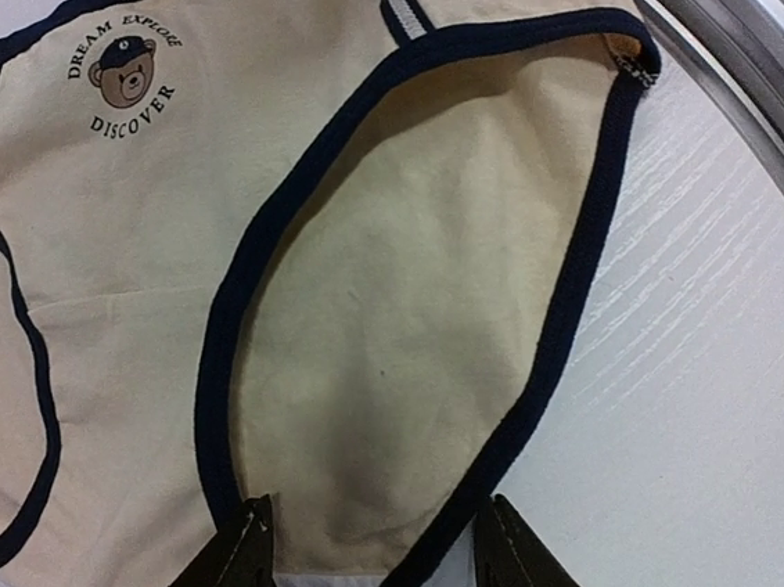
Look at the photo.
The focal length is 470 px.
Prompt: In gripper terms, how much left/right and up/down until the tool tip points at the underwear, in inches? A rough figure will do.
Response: Correction is 1 in to the left and 2 in up.

